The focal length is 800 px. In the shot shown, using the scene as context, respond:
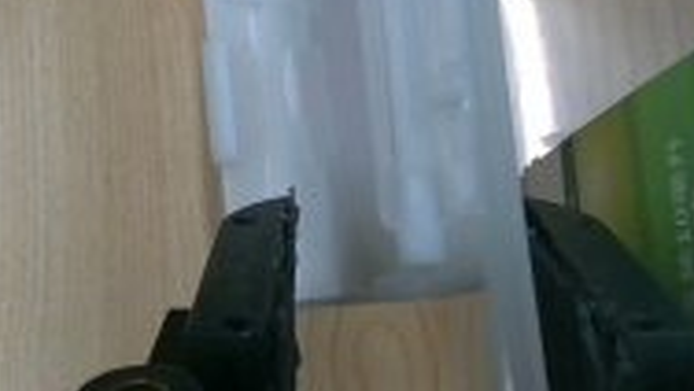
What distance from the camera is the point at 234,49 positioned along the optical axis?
124mm

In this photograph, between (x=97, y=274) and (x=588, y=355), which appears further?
(x=97, y=274)

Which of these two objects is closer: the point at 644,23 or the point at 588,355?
the point at 588,355

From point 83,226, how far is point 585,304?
0.420 feet

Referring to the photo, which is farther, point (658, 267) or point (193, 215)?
point (193, 215)

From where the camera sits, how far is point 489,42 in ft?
0.243

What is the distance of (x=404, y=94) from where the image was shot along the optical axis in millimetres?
79

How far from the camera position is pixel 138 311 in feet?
0.565

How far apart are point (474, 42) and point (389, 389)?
11.0 cm

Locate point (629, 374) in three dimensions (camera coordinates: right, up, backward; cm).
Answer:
(2.4, -1.5, -6.8)

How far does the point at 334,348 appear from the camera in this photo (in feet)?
0.559

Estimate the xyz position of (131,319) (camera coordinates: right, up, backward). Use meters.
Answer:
(-0.047, -0.027, -0.172)

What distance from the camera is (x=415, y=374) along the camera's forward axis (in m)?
0.169

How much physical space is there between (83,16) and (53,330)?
70 millimetres

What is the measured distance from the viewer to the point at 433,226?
2.70 inches

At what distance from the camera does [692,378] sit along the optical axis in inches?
2.70

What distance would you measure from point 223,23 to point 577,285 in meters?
0.071

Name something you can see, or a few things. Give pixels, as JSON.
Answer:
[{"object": "white latch", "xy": [348, 31]}]
